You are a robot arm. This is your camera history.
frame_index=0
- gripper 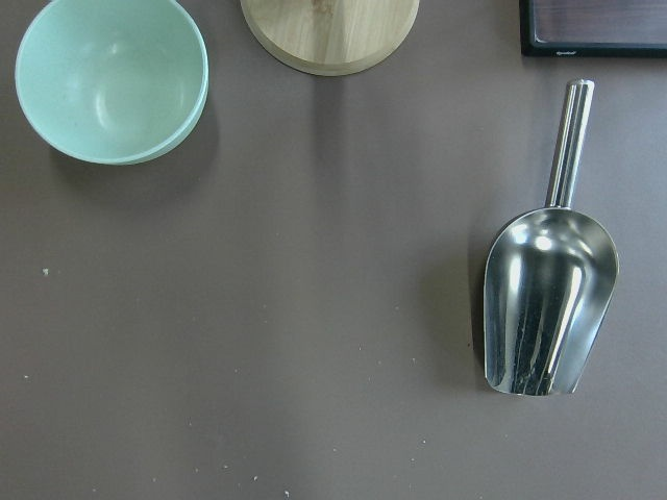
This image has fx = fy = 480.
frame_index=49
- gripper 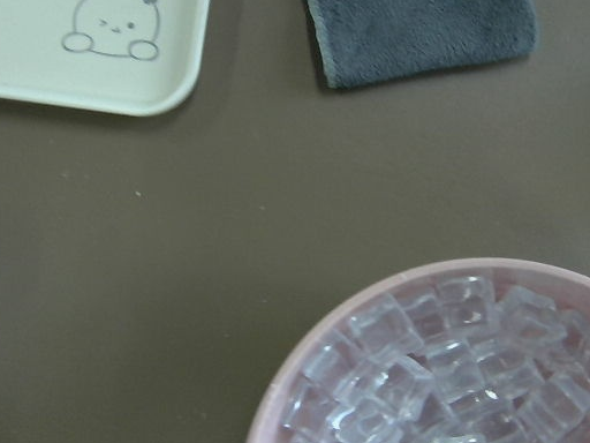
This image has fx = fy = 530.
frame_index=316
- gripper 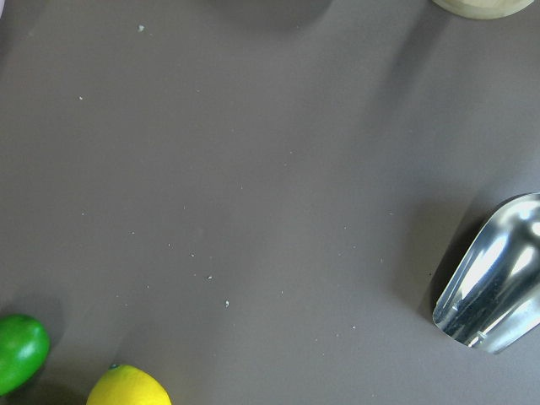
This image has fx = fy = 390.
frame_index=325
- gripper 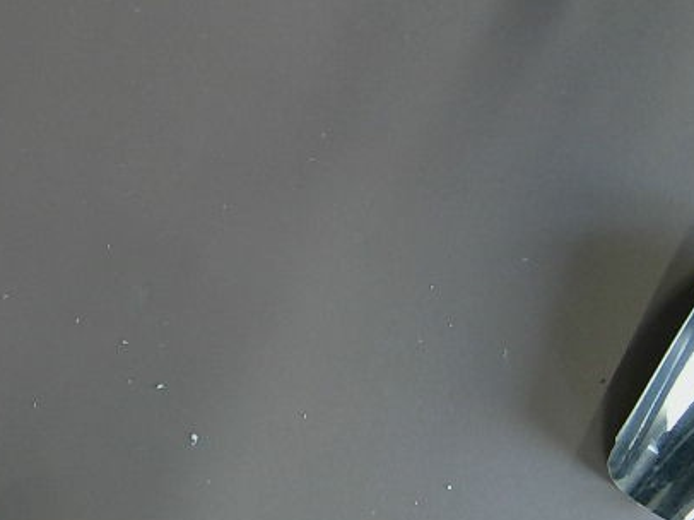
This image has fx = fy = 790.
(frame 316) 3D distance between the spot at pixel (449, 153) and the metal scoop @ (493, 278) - 11.5 cm
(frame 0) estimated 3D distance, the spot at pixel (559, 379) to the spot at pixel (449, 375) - 8.2 cm
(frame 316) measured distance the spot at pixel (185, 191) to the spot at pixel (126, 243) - 6.9 cm
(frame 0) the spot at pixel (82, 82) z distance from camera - 37.6 cm
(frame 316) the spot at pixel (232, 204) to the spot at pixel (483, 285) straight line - 22.9 cm
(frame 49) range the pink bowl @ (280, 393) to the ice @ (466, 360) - 8.6 cm
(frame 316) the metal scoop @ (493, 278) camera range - 33.5 cm
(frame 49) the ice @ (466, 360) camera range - 24.1 cm
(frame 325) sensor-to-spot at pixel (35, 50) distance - 33.7 cm
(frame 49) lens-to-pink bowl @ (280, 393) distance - 22.2 cm
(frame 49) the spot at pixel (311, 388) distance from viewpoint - 24.2 cm
